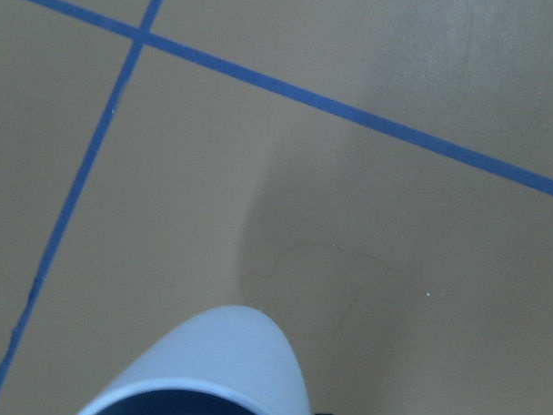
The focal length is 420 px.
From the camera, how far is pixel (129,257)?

0.333 metres

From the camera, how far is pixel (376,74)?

0.316 metres

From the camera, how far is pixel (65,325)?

0.336 metres

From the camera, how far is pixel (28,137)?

0.361 metres

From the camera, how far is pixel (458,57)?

0.306 metres

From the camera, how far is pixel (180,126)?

0.338 metres

